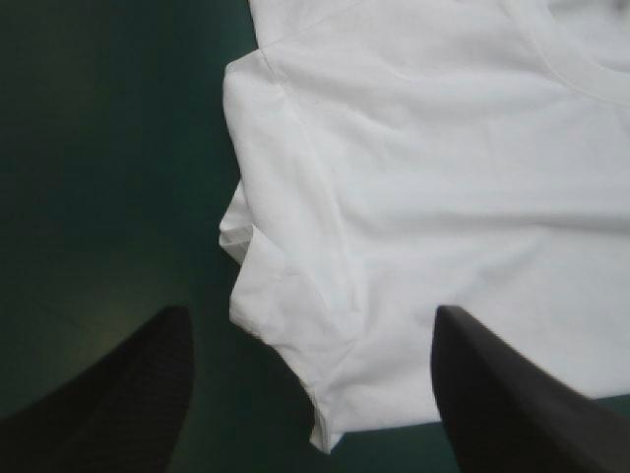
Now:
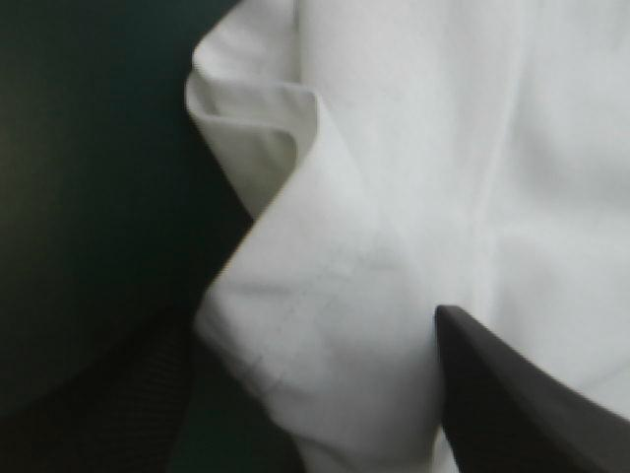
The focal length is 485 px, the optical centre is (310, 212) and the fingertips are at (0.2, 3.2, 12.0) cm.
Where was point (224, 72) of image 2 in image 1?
[229, 227]
